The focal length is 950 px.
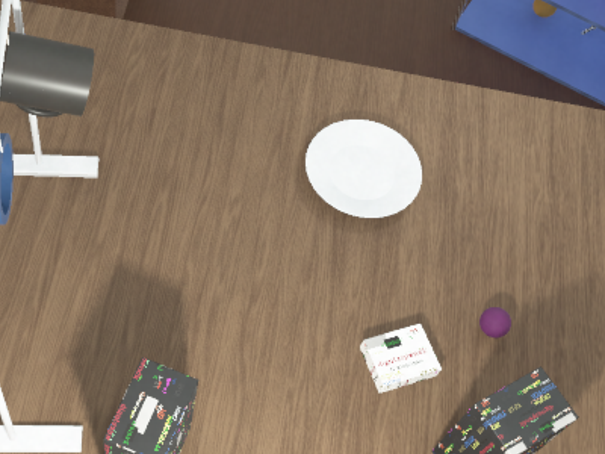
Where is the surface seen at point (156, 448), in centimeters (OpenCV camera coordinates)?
(-14.8, 22.5, 95.8)

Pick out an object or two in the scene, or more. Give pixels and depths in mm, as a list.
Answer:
- box [148, 430]: 966 mm
- mug [46, 76]: 974 mm

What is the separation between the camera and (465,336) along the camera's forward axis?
4.143ft

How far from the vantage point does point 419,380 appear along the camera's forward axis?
47.95 inches

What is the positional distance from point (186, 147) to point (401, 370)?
43.5 centimetres

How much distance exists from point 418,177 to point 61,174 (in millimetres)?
501

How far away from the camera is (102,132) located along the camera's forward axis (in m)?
1.33

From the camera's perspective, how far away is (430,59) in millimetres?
2416

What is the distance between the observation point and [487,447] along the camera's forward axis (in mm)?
1045

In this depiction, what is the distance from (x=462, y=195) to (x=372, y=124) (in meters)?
0.16

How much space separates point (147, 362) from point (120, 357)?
0.596ft

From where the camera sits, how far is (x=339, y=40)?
240.5 centimetres

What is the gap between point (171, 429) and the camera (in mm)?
971

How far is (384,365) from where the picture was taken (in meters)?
1.20

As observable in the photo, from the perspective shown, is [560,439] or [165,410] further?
[560,439]

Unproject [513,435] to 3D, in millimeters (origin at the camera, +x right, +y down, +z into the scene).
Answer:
(220, 218, 1020)
